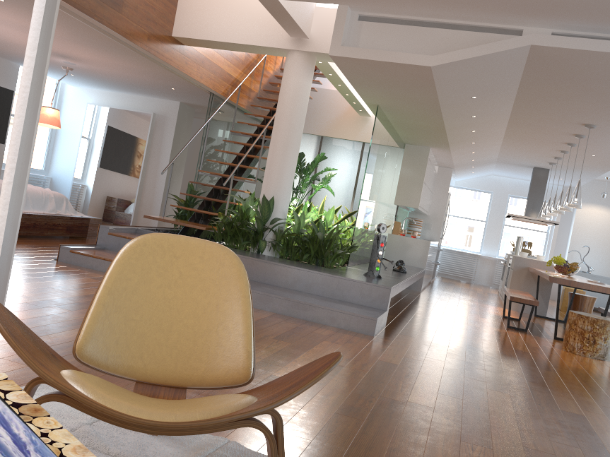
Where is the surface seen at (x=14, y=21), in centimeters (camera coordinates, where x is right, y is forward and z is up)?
(-315, 669, 224)

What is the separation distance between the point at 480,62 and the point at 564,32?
26.3 inches

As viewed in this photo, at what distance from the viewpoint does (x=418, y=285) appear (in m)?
9.92

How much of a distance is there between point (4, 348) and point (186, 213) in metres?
4.94

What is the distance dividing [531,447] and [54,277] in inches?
148

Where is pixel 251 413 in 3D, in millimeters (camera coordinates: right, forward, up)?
(-129, 1507, -445)

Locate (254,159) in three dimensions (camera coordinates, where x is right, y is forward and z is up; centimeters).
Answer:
(-70, 856, 94)

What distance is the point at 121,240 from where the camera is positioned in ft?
21.1

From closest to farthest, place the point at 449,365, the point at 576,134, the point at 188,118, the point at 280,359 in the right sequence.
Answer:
the point at 280,359
the point at 449,365
the point at 576,134
the point at 188,118

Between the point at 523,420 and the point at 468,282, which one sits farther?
the point at 468,282

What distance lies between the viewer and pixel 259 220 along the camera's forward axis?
255 inches

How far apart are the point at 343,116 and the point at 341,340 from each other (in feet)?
22.2

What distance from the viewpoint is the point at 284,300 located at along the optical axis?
536cm

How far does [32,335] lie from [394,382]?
249 centimetres

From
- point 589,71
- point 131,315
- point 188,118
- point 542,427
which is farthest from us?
point 188,118

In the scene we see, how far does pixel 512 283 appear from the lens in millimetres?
9783

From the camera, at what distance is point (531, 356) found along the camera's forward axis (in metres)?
5.68

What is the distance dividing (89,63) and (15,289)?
5065 millimetres

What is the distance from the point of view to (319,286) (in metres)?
5.89

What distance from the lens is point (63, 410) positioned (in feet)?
7.62

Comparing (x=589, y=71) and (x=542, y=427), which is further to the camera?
(x=589, y=71)

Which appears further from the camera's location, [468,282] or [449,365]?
[468,282]

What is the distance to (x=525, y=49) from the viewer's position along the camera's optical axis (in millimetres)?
5075
